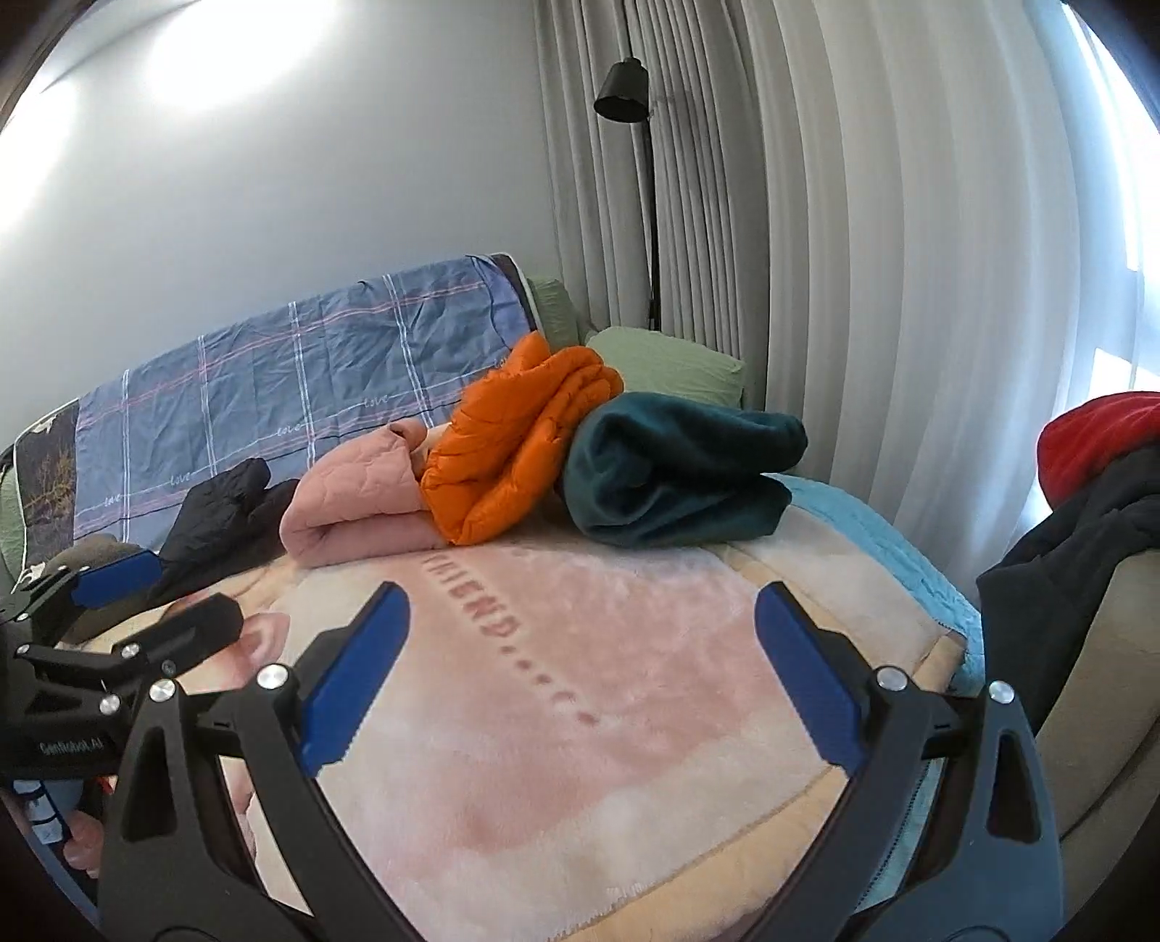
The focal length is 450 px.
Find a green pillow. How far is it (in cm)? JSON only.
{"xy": [650, 361], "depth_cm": 103.2}
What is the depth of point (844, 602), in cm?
34.9
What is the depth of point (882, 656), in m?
0.299
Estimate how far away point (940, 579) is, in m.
0.465
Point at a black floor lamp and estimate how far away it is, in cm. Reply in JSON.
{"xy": [622, 99], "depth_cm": 74.8}
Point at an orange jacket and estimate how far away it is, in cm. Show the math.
Location: (501, 453)
Edge pixels: (460, 401), (559, 474)
Span in the image = √((559 − 460)² + (474 − 401)²) = 123 px
Actual span ≈ 13.1 cm
Distance from the camera = focal length × actual span ÷ span in the image = 450 × 13.1 ÷ 123 = 47.9 cm
